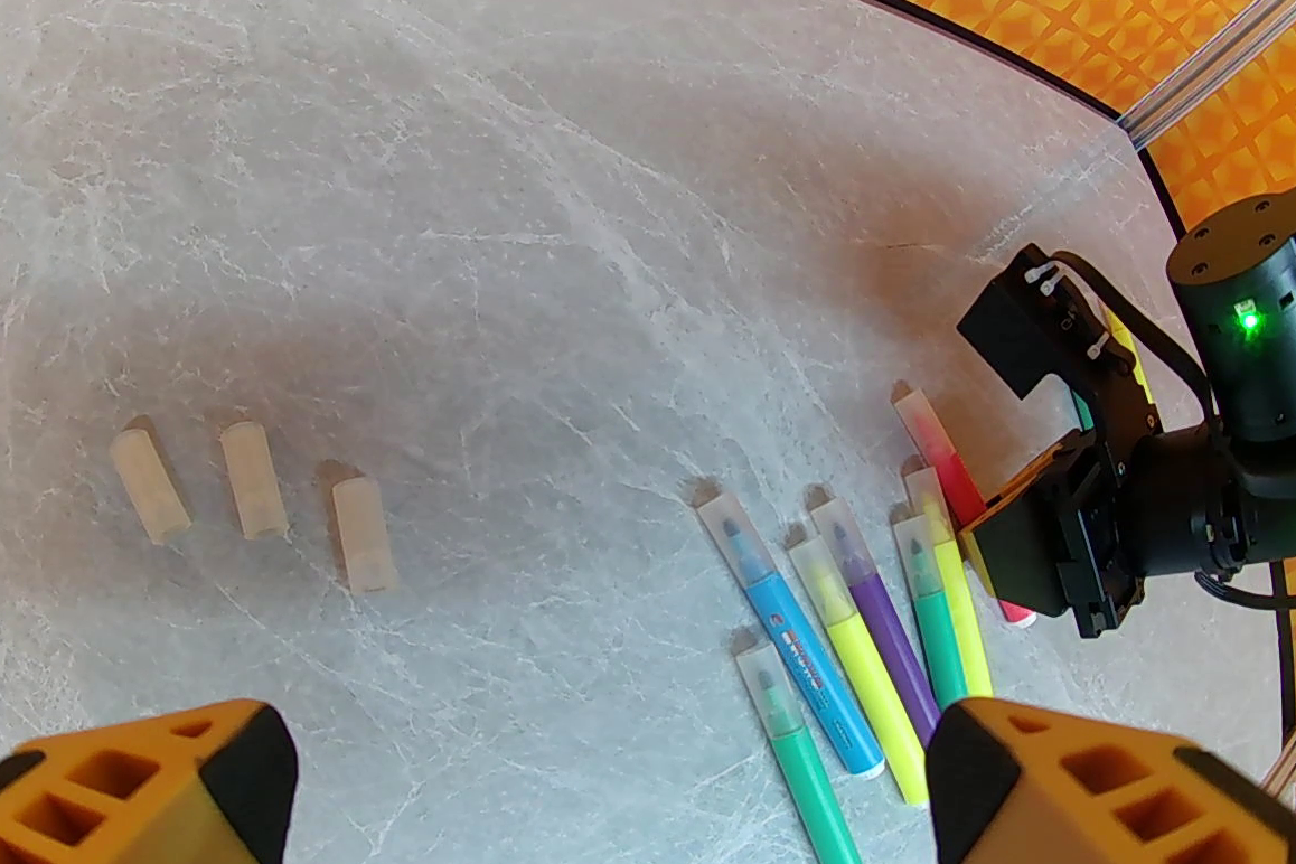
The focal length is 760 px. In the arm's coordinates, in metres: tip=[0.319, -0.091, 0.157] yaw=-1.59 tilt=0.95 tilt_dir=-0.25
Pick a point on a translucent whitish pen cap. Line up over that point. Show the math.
Translucent whitish pen cap: pixel (723, 515)
Going straight down, the gripper lands at: (409, 703)
Error right in the picture ≈ 0.116 m
Error up in the picture ≈ 0.071 m
Picture right, in the arm's axes = (cos(yaw), sin(yaw)) = (cos(-1.59), sin(-1.59)) = (-0.019, -1.000)
Picture up, in the arm's axes = (-sin(yaw), cos(yaw)) = (1.000, -0.019)
Move = error right × picture right + error up × picture up = 0.116 × (-0.019, -1.000) + 0.071 × (1.000, -0.019) = (0.069, -0.117) m
Target = tip + move = (0.319, -0.091) + (0.069, -0.117) = (0.388, -0.208) m
Distance to move = √(0.069² + (-0.117)²) = 0.136 m
Lined up before the move (within 0.02 m)? 0.136 ≥ 0.02, so no
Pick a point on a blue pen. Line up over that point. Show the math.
Blue pen: pixel (798, 642)
Going straight down, the gripper lands at: (409, 703)
Error right in the picture ≈ 0.140 m
Error up in the picture ≈ 0.021 m
Picture right, in the arm's axes = (cos(yaw), sin(yaw)) = (cos(-1.59), sin(-1.59)) = (-0.019, -1.000)
Picture up, in the arm's axes = (-sin(yaw), cos(yaw)) = (1.000, -0.019)
Move = error right × picture right + error up × picture up = 0.140 × (-0.019, -1.000) + 0.021 × (1.000, -0.019) = (0.018, -0.140) m
Target = tip + move = (0.319, -0.091) + (0.018, -0.140) = (0.337, -0.231) m
Distance to move = √(0.018² + (-0.140)²) = 0.141 m
Lined up before the move (within 0.02 m)? 0.141 ≥ 0.02, so no
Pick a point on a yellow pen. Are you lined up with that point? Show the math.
Yellow pen: pixel (813, 559)
Going straight down, the gripper lands at: (409, 703)
Error right in the picture ≈ 0.153 m
Error up in the picture ≈ 0.054 m
Picture right, in the arm's axes = (cos(yaw), sin(yaw)) = (cos(-1.59), sin(-1.59)) = (-0.019, -1.000)
Picture up, in the arm's axes = (-sin(yaw), cos(yaw)) = (1.000, -0.019)
Move = error right × picture right + error up × picture up = 0.153 × (-0.019, -1.000) + 0.054 × (1.000, -0.019) = (0.051, -0.154) m
Target = tip + move = (0.319, -0.091) + (0.051, -0.154) = (0.370, -0.245) m
Distance to move = √(0.051² + (-0.154)²) = 0.162 m
Lined up (within 0.02 m)? 0.162 ≥ 0.02, so no
